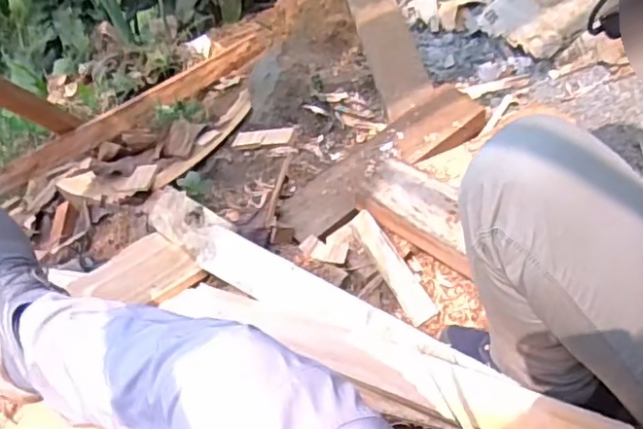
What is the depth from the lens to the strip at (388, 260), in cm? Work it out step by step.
Edges: (357, 213), (428, 321)
Physical size parallel to the image plane ≈ 22.3 cm
Apparent size = √((428 - 357)² + (321 - 213)²) = 129 px
Focal length ≈ 600 px
Depth = focal length × physical size / apparent size = 600 × 22.3 / 129 = 103.7 cm
